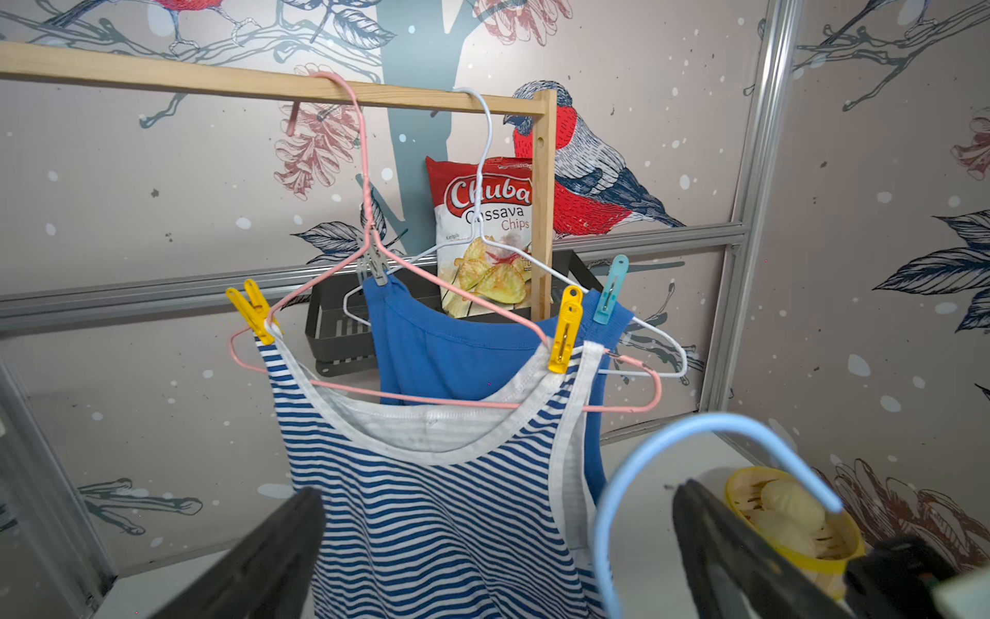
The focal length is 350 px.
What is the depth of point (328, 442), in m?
0.33
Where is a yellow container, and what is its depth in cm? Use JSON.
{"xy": [840, 544], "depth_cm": 49.2}
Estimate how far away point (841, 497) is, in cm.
61.5
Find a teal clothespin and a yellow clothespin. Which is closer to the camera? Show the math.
Teal clothespin: at (620, 265), depth ≈ 28.4 cm
Yellow clothespin: at (568, 321), depth ≈ 21.9 cm
Comparison: 21.9 < 28.4
Closer to the camera: yellow clothespin
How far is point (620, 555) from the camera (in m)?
0.54
